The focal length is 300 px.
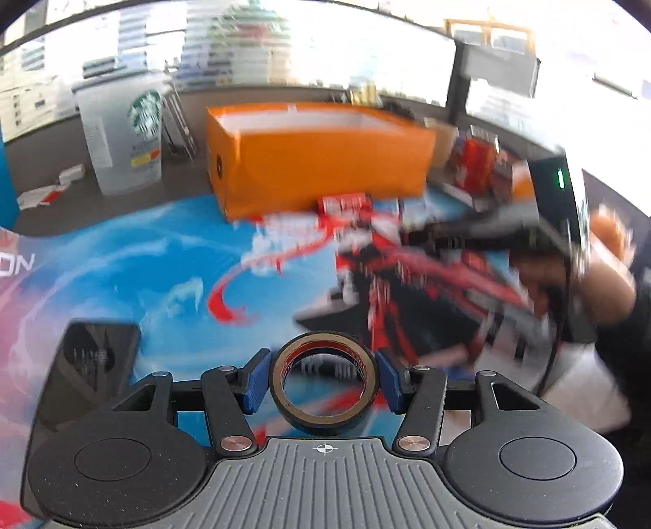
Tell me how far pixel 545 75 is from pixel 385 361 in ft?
2.566

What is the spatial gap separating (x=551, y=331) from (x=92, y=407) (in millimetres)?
391

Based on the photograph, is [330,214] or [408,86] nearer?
[330,214]

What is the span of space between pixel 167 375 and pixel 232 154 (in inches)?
9.83

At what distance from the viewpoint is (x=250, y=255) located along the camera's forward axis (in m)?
0.286

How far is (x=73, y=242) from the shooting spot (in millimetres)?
272

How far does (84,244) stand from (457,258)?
437 millimetres

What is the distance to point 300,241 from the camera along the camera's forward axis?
1.025ft

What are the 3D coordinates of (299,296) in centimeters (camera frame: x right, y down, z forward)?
(-2.2, 1.3, 25.1)

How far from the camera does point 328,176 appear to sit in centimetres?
34.0

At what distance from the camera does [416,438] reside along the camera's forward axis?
6.2cm

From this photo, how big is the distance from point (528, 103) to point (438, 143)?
30.3 cm

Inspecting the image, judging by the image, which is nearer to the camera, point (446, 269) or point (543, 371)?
point (543, 371)

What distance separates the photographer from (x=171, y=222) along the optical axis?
0.319 metres

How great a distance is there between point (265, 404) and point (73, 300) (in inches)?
8.17

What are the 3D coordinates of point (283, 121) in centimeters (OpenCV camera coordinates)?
(-7.1, -26.5, 45.5)

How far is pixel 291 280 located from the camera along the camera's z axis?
265mm

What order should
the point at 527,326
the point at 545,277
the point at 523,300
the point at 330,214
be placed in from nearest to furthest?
the point at 545,277, the point at 527,326, the point at 523,300, the point at 330,214

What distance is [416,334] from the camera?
0.760 ft

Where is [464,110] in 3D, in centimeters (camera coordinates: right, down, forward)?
(39.5, -48.9, 70.8)

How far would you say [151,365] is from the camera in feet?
0.590

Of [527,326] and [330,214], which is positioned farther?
[330,214]

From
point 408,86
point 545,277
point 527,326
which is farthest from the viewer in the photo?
point 408,86
